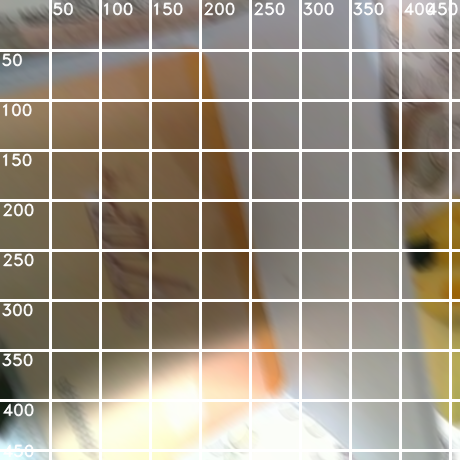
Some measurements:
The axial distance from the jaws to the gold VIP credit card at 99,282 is 0.6 in.
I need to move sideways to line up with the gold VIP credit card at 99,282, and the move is 1.2 in to the left.
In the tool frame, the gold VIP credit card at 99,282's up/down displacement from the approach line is 0.4 in up.
